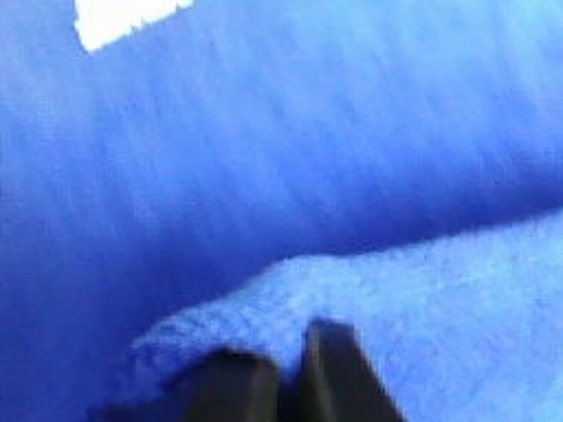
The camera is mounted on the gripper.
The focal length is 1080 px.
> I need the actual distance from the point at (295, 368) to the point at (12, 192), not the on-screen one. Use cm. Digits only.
12.7
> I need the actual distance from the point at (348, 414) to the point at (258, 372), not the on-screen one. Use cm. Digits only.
1.2
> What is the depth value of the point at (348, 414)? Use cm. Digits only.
9.6
